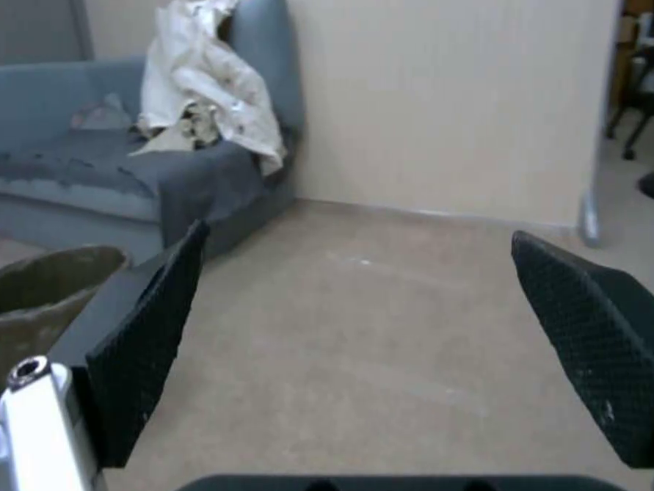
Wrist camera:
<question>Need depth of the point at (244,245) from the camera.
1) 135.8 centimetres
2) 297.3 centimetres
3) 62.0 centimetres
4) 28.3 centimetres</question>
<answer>1</answer>
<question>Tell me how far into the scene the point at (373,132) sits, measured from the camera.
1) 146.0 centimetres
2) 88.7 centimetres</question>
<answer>1</answer>
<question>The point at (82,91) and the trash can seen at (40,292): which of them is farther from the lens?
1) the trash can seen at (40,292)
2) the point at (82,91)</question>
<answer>2</answer>
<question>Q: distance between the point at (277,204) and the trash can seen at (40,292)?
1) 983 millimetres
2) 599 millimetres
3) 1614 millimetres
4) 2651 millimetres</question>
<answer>1</answer>
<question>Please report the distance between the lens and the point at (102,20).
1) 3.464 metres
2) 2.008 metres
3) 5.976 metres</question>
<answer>2</answer>
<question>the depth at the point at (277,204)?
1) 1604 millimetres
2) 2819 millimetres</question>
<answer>1</answer>
